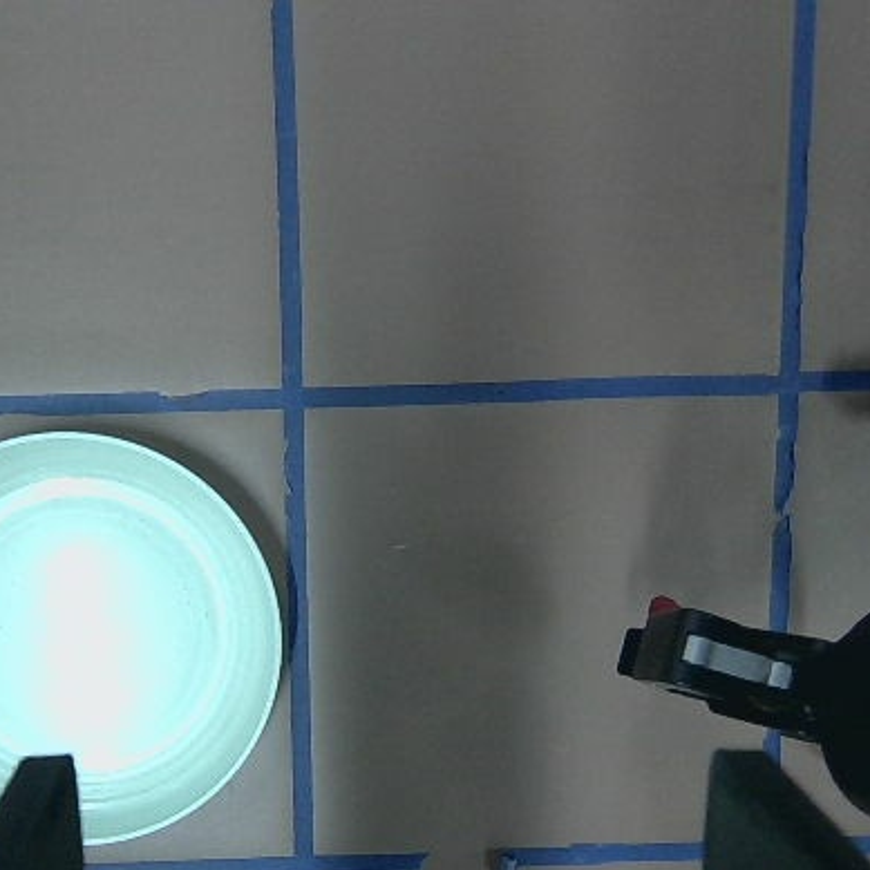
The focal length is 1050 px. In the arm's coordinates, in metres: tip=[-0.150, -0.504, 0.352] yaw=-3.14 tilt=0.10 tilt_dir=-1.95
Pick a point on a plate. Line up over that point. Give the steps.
Plate: at (70, 598)
Spot straight below the gripper: (331, 528)
Error right in the image ≈ -0.126 m
Error up in the image ≈ -0.031 m
Image right, in the arm's axes = (cos(yaw), sin(yaw)) = (cos(-3.14), sin(-3.14)) = (-1.000, -0.002)
Image up, in the arm's axes = (-sin(yaw), cos(yaw)) = (0.002, -1.000)
Move = error right * image right + error up * image up = -0.126 * (-1.000, -0.002) + (-0.031) * (0.002, -1.000) = (0.126, 0.031) m
Goal = tip + move = (-0.150, -0.504) + (0.126, 0.031) = (-0.024, -0.473) m
Distance to move = sqrt(0.126^2 + 0.031^2) = 0.130 m
Lined up before moving (within 0.02 m)? 0.130 >= 0.02, so no
